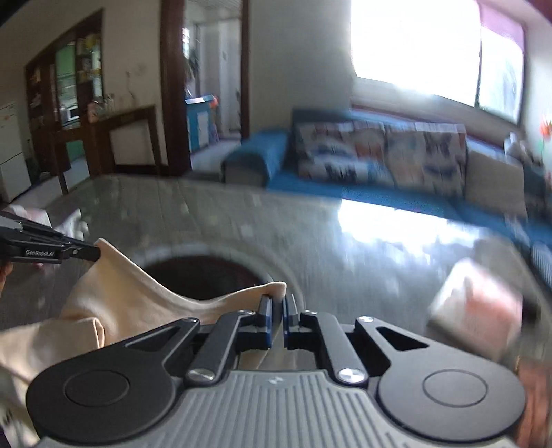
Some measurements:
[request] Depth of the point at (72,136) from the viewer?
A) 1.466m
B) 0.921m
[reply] A) 1.466m
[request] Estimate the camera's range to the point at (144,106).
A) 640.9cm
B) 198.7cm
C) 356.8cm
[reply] B) 198.7cm
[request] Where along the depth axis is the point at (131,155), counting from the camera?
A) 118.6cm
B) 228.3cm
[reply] B) 228.3cm
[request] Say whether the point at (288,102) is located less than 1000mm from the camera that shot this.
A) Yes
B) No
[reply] B) No
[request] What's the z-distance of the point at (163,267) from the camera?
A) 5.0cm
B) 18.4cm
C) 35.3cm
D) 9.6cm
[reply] C) 35.3cm
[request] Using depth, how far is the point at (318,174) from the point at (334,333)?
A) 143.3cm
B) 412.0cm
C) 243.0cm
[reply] A) 143.3cm
